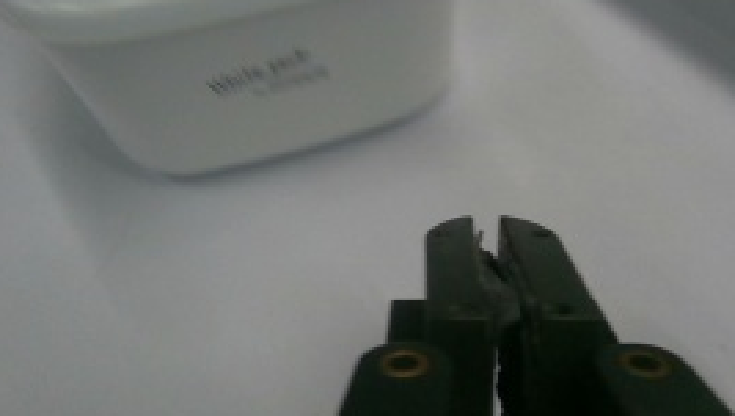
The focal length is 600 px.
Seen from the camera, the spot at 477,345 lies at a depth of 7.6cm.
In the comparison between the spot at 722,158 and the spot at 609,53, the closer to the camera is the spot at 722,158.
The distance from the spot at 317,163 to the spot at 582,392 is 12.4cm.
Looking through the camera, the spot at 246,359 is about 15.0cm away.
